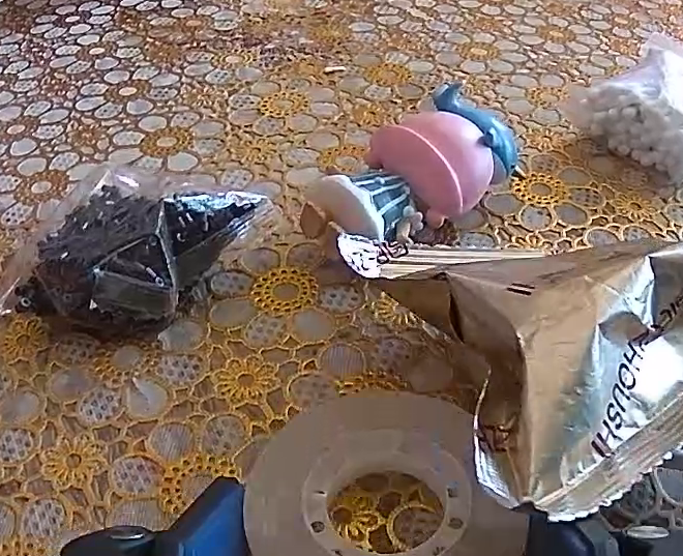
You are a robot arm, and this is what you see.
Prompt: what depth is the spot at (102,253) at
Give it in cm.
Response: 20 cm

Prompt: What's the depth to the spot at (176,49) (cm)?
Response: 33 cm

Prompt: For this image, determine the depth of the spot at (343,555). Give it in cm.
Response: 14 cm

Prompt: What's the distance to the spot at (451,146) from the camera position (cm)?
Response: 23 cm

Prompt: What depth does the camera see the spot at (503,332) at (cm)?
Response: 15 cm

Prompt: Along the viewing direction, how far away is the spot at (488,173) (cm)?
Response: 23 cm

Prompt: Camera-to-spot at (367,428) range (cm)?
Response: 16 cm

